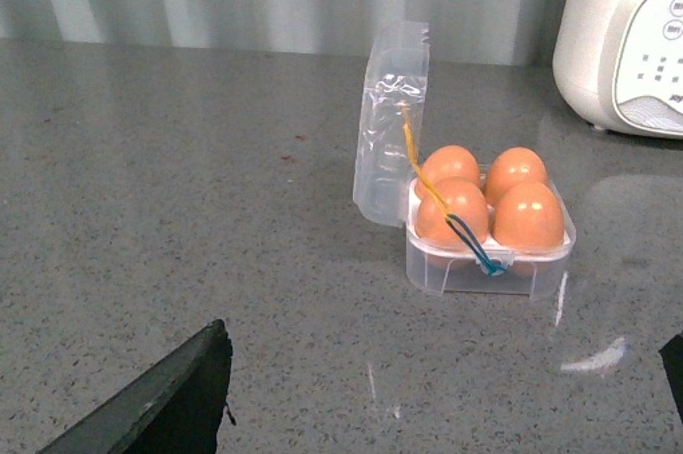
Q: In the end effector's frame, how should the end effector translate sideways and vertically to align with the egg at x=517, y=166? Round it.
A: Right by 7 cm and down by 7 cm
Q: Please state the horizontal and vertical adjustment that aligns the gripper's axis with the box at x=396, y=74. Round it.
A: Left by 1 cm and up by 0 cm
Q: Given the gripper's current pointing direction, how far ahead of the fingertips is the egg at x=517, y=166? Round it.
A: Approx. 24 cm
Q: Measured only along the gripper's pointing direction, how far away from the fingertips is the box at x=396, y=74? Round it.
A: Approx. 19 cm
